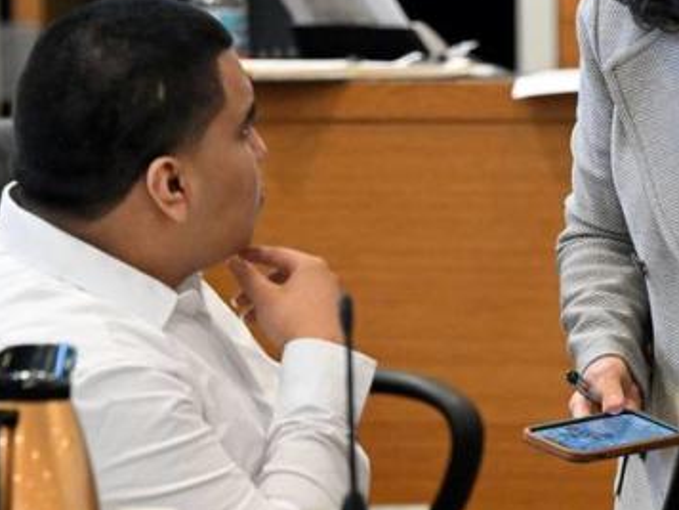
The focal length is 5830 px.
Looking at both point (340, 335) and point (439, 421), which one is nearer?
point (340, 335)

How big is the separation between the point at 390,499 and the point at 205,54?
4.24 m

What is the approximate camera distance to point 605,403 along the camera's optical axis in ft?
19.1

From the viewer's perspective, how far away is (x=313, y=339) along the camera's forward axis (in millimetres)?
5338

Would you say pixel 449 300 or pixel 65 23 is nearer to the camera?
pixel 65 23

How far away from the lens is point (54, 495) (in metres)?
4.18

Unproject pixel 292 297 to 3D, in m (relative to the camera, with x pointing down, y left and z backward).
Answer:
(0.04, 0.04, -5.43)

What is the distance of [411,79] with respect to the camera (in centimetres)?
927

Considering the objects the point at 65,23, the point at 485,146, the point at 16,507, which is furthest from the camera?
the point at 485,146

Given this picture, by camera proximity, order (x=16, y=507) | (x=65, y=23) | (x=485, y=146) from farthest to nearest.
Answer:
(x=485, y=146), (x=65, y=23), (x=16, y=507)

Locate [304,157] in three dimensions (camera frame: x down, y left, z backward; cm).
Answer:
(-15, 6, -929)

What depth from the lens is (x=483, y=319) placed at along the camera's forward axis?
9219 mm

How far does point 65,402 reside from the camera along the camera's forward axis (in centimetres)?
427

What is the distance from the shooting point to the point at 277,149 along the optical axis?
30.5ft

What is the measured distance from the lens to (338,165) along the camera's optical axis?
9287 millimetres

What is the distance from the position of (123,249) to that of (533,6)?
7141 millimetres

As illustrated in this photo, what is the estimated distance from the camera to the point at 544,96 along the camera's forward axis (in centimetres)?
912

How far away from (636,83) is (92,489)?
76.3 inches

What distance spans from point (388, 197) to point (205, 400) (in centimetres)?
398

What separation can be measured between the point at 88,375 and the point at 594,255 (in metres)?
1.40

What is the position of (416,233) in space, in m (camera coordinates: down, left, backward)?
(-0.03, -0.12, -9.24)

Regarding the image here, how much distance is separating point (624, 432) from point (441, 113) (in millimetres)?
3711
